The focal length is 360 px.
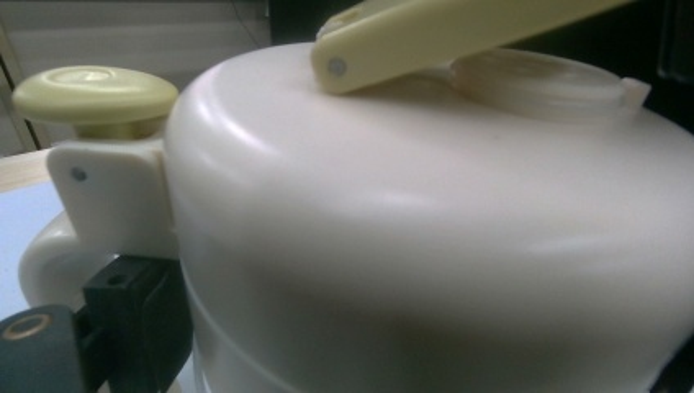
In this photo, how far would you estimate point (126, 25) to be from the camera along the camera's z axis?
1.136 metres

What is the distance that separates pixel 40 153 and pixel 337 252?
0.363 m

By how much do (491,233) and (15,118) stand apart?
4.709ft

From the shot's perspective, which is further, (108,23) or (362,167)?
(108,23)

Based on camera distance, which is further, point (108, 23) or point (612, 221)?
point (108, 23)

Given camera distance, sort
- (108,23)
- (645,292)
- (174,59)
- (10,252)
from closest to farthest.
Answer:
(645,292) < (10,252) < (108,23) < (174,59)

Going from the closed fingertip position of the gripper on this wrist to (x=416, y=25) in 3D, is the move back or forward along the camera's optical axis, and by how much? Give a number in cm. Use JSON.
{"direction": "back", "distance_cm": 6.9}

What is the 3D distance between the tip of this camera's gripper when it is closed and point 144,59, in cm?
139.4

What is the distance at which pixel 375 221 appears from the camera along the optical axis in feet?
0.111

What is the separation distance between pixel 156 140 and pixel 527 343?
2.02 inches

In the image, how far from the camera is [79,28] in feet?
3.466

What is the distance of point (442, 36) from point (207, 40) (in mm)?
1504

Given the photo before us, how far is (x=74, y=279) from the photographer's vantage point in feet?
0.204

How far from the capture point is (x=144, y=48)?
3.934 ft

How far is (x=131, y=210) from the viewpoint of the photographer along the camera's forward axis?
0.051 m

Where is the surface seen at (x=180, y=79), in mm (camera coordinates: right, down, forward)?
(-624, -440, 1325)

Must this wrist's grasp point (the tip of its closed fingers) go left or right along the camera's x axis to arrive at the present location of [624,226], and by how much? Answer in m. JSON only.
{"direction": "right", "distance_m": 0.017}

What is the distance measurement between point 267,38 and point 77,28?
26.40 inches

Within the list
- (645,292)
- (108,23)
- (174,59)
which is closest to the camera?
(645,292)

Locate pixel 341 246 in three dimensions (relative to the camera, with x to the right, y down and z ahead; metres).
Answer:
(-0.001, 0.005, 0.034)

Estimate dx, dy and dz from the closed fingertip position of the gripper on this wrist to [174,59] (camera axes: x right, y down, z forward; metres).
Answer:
(-0.637, -0.504, 1.166)

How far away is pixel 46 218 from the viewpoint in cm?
19.3

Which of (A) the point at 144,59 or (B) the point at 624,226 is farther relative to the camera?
(A) the point at 144,59

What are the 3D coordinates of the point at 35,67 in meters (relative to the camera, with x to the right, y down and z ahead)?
(-0.908, -0.375, 1.027)

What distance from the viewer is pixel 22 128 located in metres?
1.062

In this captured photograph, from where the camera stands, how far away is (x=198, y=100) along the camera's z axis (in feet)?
0.153
